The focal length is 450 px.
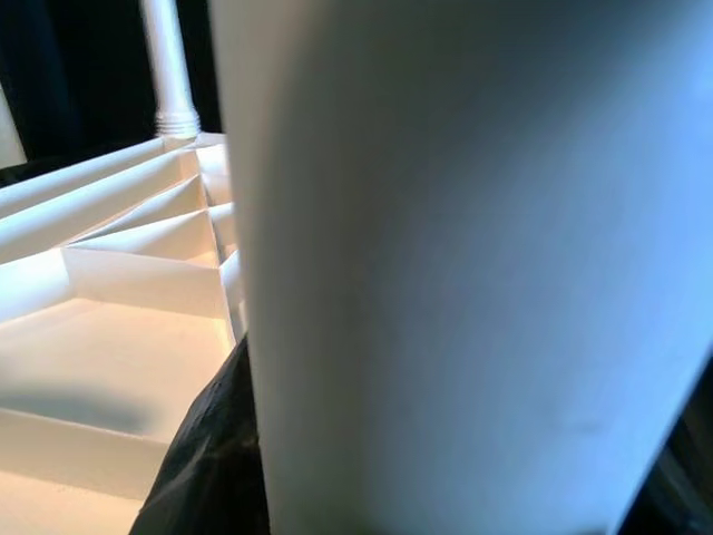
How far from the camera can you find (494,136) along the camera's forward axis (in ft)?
0.148

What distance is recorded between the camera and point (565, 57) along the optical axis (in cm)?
4.2

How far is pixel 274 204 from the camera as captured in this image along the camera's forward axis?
52 millimetres

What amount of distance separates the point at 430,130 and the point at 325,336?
0.028 metres

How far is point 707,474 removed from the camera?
2.33 inches

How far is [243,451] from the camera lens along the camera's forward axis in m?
0.062

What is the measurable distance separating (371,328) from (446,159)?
0.85 inches

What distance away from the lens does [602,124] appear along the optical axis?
0.044 meters

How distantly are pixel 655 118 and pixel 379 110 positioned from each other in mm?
27

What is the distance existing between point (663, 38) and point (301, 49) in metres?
0.034

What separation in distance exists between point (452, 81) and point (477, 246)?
0.057ft

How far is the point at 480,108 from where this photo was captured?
44mm

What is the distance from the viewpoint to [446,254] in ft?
0.163

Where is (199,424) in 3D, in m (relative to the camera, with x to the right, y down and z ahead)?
(-0.023, 0.023, 0.064)

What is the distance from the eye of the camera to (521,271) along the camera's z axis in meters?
0.050

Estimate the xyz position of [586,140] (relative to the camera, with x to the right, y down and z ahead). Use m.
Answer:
(0.023, -0.012, 0.045)

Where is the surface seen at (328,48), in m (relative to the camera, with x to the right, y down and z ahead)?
(-0.003, -0.022, 0.045)
